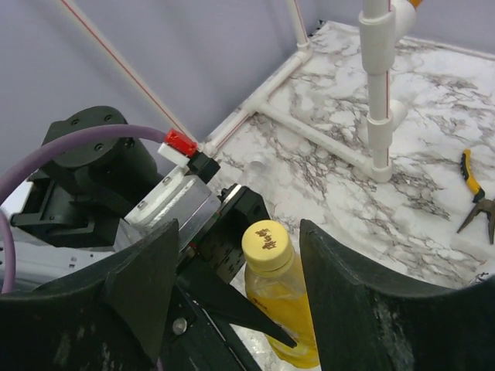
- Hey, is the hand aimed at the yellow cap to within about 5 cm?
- yes
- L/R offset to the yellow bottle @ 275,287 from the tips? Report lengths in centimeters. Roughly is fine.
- right 2 cm
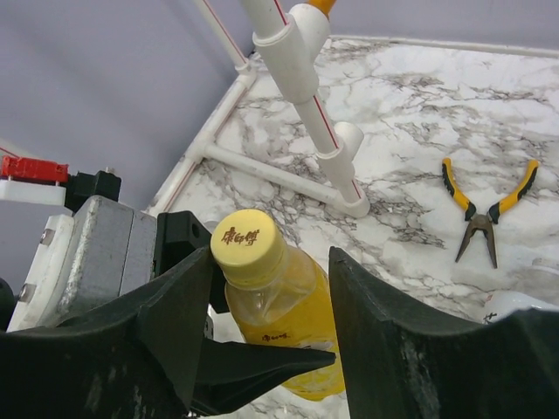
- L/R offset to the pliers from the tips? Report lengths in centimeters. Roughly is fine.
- right 26 cm
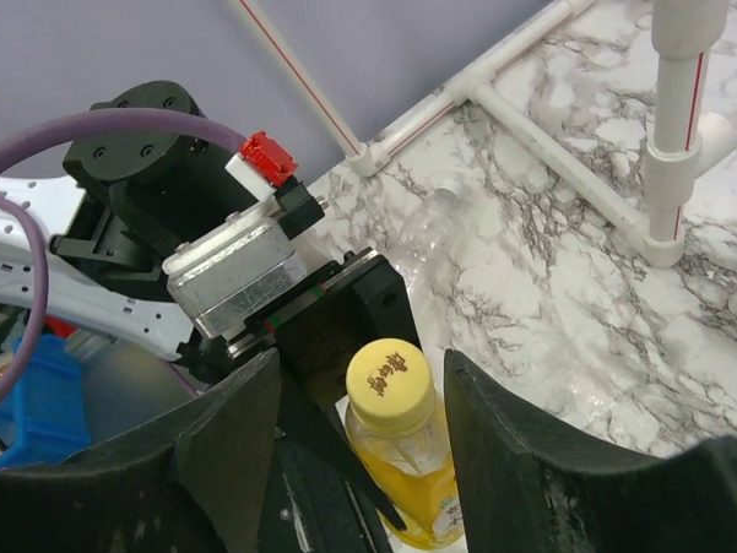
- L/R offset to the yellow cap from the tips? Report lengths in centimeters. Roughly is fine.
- right 1 cm
